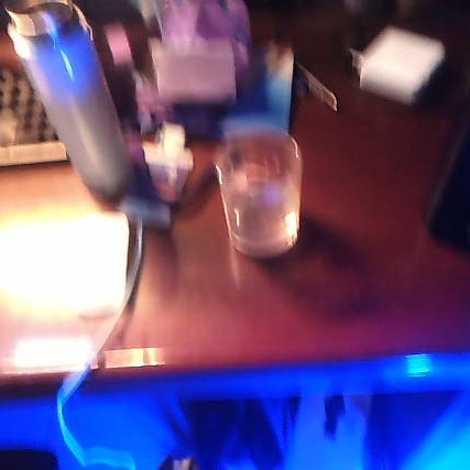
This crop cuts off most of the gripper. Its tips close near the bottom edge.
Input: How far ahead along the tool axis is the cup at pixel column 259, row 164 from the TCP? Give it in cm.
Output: 42.2
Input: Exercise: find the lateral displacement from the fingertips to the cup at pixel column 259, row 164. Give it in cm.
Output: 3.6 right
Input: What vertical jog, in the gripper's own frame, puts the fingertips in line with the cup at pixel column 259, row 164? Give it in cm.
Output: 7.4 down
